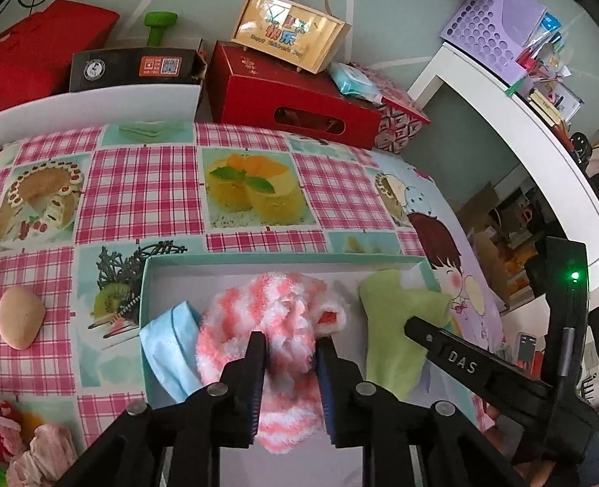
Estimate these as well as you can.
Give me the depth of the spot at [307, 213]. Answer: Approximately 29.2 cm
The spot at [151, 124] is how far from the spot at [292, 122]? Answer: Approximately 25.0 cm
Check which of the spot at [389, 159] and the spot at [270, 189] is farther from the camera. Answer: The spot at [389, 159]
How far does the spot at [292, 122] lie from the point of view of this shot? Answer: Approximately 44.1 cm
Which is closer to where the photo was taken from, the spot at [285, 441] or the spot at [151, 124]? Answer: The spot at [285, 441]
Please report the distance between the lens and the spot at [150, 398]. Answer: Approximately 12.4 cm
